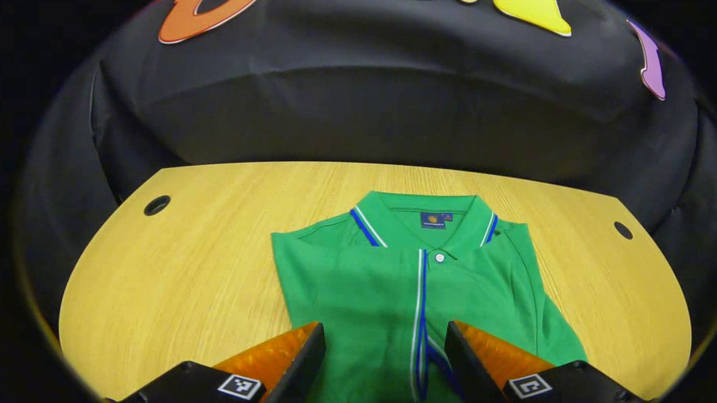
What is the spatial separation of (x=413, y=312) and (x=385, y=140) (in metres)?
0.290

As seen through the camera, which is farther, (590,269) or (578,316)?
(590,269)

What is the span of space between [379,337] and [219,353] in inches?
5.29

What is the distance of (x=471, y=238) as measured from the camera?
0.773 feet

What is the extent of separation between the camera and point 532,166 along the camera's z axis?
35.5 centimetres

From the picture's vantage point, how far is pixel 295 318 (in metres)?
0.169

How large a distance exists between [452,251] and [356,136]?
246 millimetres

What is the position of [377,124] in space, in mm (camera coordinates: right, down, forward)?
(26, -134, 353)

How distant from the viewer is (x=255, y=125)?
36.8cm

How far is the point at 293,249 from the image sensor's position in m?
0.235

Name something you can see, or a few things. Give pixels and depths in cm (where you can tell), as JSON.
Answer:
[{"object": "wooden table", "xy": [171, 273]}, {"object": "green polo shirt", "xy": [375, 296], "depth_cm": 18.5}]

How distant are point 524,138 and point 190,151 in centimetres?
61.4

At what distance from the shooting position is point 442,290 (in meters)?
0.186

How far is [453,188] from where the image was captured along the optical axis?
32.7 centimetres

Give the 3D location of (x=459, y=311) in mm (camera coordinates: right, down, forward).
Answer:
(81, 101, 166)

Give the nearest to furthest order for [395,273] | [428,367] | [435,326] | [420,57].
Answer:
[428,367]
[435,326]
[395,273]
[420,57]

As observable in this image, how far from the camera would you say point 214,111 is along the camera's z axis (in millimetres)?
348

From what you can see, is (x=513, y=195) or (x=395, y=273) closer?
(x=395, y=273)
